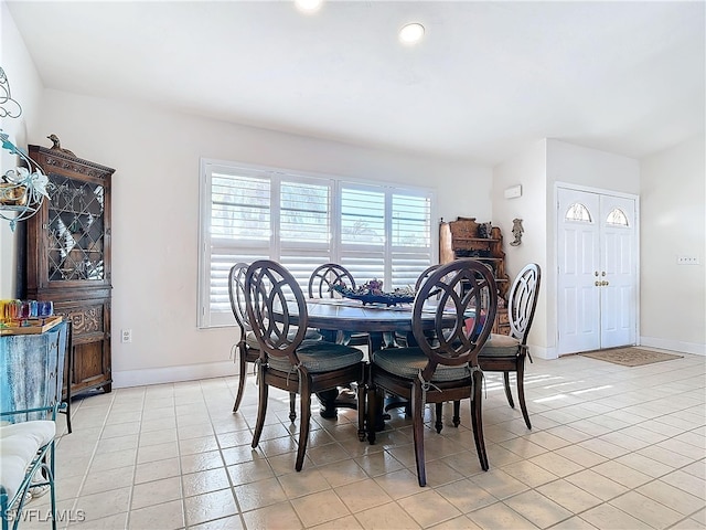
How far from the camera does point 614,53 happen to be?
3.23 m

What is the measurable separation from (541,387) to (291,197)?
10.0 feet

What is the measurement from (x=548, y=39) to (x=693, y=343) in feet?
14.6

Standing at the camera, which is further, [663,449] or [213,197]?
[213,197]

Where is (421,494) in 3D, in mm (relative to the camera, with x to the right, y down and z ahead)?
(322, 1067, 1768)

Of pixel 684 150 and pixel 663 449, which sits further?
pixel 684 150

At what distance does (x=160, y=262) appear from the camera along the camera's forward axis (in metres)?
3.51

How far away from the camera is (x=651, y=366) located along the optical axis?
4.25 meters

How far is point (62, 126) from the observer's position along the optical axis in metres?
3.18

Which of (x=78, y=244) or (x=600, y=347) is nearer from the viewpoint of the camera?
(x=78, y=244)

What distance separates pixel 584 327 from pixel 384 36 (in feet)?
14.1

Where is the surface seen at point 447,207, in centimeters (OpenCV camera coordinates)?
(126, -77, 507)

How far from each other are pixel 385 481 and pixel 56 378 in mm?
1856

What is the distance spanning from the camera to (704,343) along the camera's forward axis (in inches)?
189

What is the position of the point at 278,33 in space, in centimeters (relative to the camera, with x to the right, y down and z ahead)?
(-53, -166, 271)

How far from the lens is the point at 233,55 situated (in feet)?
9.48

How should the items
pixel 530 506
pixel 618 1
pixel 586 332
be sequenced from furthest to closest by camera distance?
pixel 586 332
pixel 618 1
pixel 530 506

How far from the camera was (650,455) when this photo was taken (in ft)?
7.12

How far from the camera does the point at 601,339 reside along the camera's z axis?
5.11m

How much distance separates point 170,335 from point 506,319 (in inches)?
152

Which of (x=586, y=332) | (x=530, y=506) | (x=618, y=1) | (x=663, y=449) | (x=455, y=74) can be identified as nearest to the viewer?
(x=530, y=506)

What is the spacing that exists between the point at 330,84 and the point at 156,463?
307cm

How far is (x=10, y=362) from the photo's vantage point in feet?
5.96
